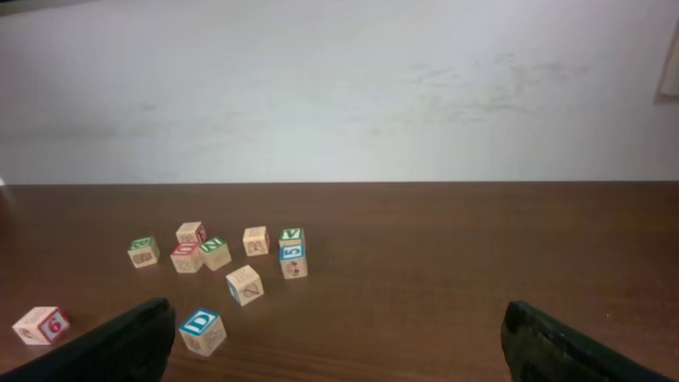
Compute the depth of the surface at (336,245) in camera coordinates.
[A] 227.8 centimeters [B] 48.8 centimeters [C] 105.5 centimeters
B
Depth reading at the surface at (403,140)?
[A] 29.5 centimeters [B] 61.2 centimeters
B
In three-dimensional space, how far apart are the surface at (336,245) and the surface at (598,106)?
[A] 45.2 centimeters [B] 72.2 centimeters
A
What distance is there between the surface at (188,93) and the surface at (466,232)?
[A] 32.4 centimeters [B] 11.0 centimeters [C] 55.7 centimeters [D] 18.9 centimeters
C
How much distance separates the camera from the surface at (466,232)?
[A] 23.6 centimeters [B] 48.5 centimeters
B
What's the range from the camera to the surface at (598,106)?
[A] 36.2 centimeters [B] 52.1 centimeters [C] 75.1 centimeters
B
The surface at (188,93): more than 160 centimeters from the lens or not?
[A] Yes [B] No
B
Give me the range from the camera to the surface at (486,183).
[A] 60.9 centimeters [B] 91.0 centimeters
A
